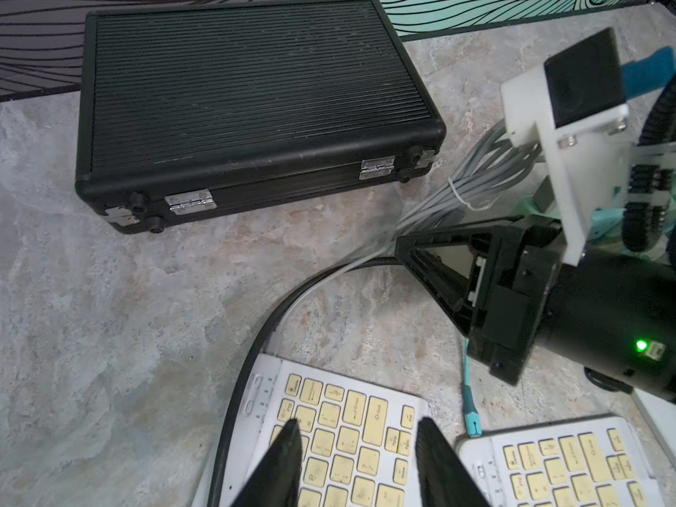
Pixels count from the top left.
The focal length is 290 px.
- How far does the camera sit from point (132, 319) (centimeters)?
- 24.8 centimeters
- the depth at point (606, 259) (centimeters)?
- 13.2 centimeters
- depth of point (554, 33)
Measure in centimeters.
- 44.5 centimeters
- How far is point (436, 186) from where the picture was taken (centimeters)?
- 31.5 centimeters
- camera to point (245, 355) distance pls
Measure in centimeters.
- 23.8 centimeters
